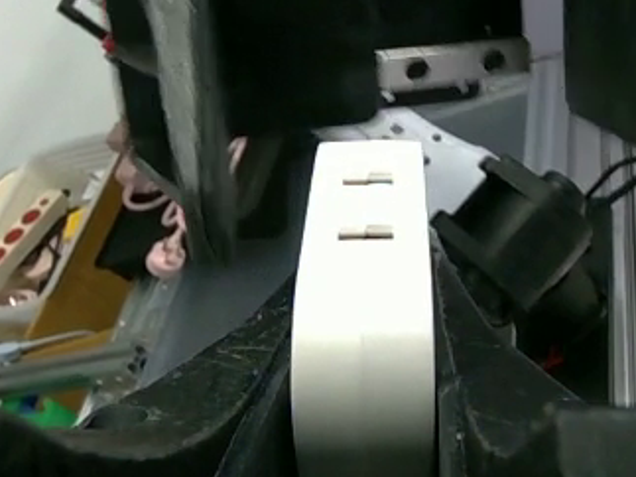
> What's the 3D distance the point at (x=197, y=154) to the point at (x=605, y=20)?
About 89 mm.
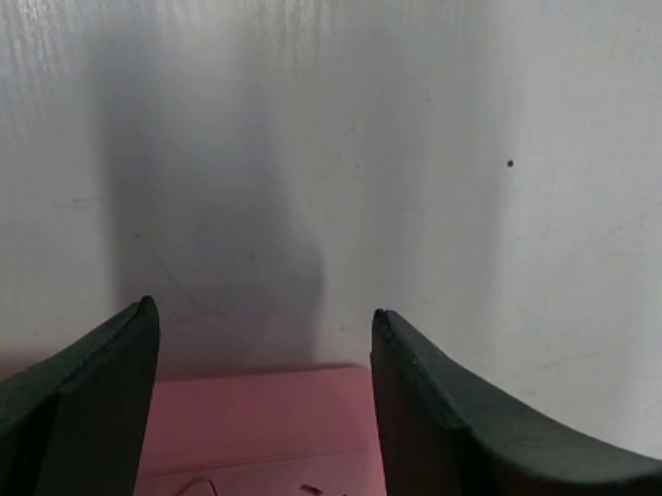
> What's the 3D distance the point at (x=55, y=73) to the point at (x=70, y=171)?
About 24 mm.
